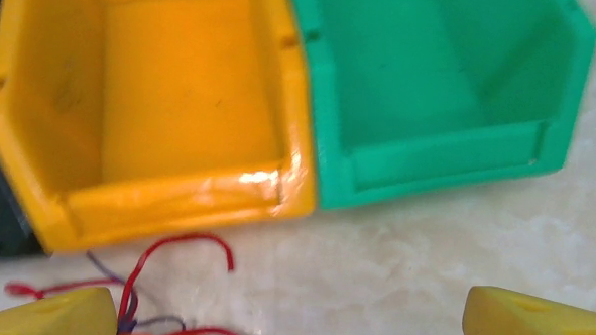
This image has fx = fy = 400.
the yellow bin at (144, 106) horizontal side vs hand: left
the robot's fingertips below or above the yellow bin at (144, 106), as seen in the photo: below
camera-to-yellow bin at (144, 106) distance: 9.2 in
